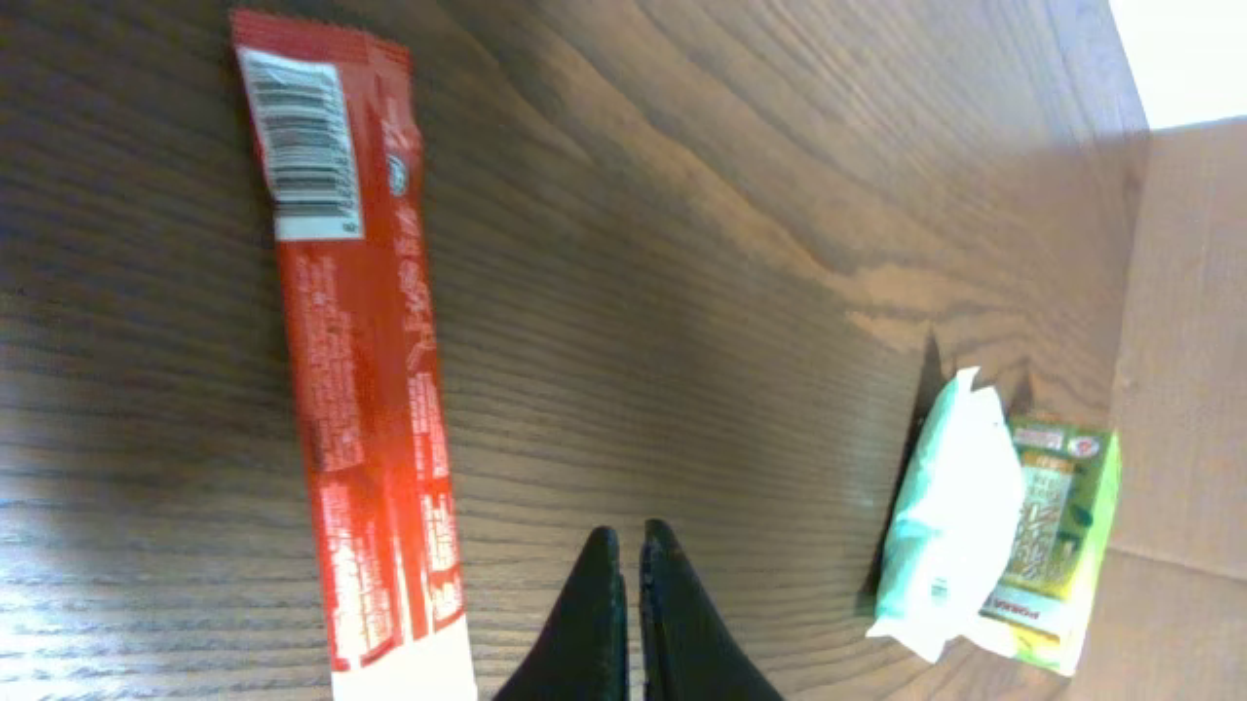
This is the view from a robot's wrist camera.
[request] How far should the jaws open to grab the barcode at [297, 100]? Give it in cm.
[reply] Approx. 1.5 cm.
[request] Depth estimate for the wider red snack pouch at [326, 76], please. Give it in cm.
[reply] Approx. 11.5 cm.
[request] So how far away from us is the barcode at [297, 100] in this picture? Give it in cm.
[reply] Approx. 11.2 cm.
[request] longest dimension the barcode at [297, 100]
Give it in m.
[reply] Approx. 0.032 m.
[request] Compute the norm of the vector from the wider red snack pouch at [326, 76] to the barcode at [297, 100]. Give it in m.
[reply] Approx. 0.007 m.
